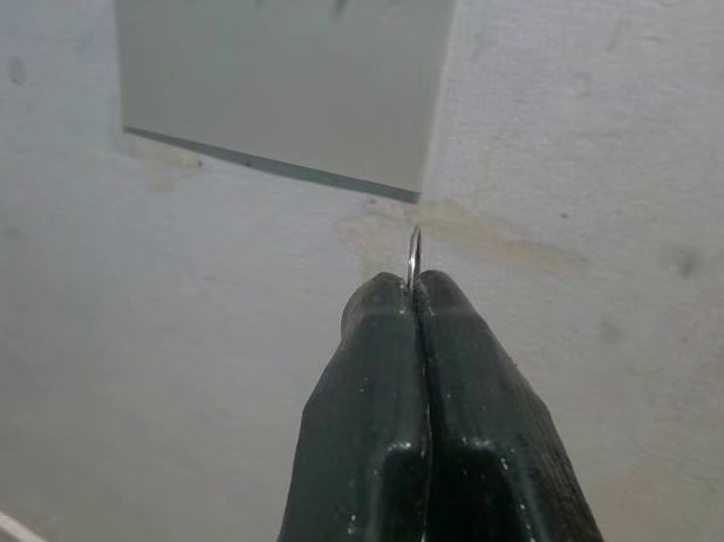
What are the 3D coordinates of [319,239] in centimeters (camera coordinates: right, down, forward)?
(-3.4, -2.5, 37.4)

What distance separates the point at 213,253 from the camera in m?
0.42

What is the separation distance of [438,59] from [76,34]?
0.33 m

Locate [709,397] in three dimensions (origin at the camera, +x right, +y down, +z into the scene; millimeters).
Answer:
(223, 81, 300)

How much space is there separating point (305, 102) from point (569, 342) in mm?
254

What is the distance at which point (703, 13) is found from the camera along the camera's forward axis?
0.25m

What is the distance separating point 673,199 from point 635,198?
0.065 feet

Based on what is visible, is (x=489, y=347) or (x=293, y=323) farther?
(x=293, y=323)

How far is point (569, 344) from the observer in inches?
12.78

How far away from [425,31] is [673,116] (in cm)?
15.5

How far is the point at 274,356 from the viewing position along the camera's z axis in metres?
0.42

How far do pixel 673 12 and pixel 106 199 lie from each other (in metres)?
0.47

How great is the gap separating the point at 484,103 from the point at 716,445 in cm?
26.9

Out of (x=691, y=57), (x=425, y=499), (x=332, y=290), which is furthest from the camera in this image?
(x=332, y=290)

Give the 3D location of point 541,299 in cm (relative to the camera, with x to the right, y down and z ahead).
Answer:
(12.3, 1.9, 32.3)

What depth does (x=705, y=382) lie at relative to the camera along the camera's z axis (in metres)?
0.30

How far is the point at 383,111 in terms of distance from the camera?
32.5 cm

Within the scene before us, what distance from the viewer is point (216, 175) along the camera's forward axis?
395 mm

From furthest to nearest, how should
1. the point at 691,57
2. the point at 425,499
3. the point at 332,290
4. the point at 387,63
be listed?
the point at 332,290
the point at 387,63
the point at 691,57
the point at 425,499

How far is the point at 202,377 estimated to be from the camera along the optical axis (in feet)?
1.53

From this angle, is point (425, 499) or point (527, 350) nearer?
point (425, 499)

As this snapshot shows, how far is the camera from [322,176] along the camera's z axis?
0.36 meters

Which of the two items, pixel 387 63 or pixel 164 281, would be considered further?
pixel 164 281
